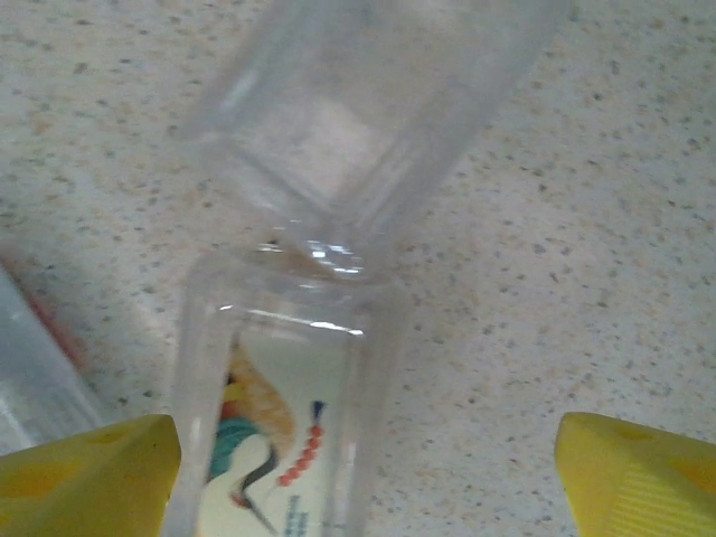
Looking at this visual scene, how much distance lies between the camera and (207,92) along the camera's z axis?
146 millimetres

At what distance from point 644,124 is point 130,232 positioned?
18.2cm

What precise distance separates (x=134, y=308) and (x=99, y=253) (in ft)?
0.075

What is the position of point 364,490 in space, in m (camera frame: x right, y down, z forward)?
(0.002, 0.084, 0.168)

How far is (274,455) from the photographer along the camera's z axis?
0.334ft

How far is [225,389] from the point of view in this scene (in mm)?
100

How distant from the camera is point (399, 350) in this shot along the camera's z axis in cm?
16.0

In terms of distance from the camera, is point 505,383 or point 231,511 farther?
point 505,383

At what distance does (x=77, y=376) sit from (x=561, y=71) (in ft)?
0.662

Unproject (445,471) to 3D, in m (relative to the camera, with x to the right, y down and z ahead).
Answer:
(0.033, 0.076, 0.167)

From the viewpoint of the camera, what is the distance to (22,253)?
154 millimetres

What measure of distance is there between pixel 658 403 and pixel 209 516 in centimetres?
16.1

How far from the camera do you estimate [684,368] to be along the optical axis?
0.162 m

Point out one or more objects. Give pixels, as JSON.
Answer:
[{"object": "clear bottle", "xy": [293, 369]}]

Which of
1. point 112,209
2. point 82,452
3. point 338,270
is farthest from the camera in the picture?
point 112,209

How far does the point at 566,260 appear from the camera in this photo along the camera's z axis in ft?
0.511

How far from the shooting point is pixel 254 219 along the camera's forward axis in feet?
0.501

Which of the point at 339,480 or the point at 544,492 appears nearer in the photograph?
the point at 339,480
